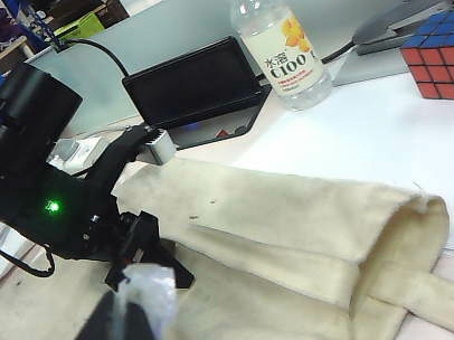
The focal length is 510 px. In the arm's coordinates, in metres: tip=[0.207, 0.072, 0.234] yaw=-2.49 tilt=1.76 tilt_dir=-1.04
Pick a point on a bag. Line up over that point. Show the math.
Bag: pixel (283, 245)
Spot straight below the gripper: below the picture
Error right in the picture: about -0.009 m
Error up in the picture: about 0.256 m
Picture right, in the arm's axes = (cos(yaw), sin(yaw)) = (cos(-2.49), sin(-2.49)) = (-0.795, -0.606)
Picture up, in the arm's axes = (-sin(yaw), cos(yaw)) = (0.606, -0.795)
Move = error right * picture right + error up * picture up = -0.009 * (-0.795, -0.606) + 0.256 * (0.606, -0.795) = (0.162, -0.198) m
Target = tip + move = (0.207, 0.072) + (0.162, -0.198) = (0.369, -0.126) m
Distance to move = sqrt(0.162^2 + (-0.198)^2) = 0.256 m
Already lined up (within 0.02 m)? 0.256 >= 0.02, so no
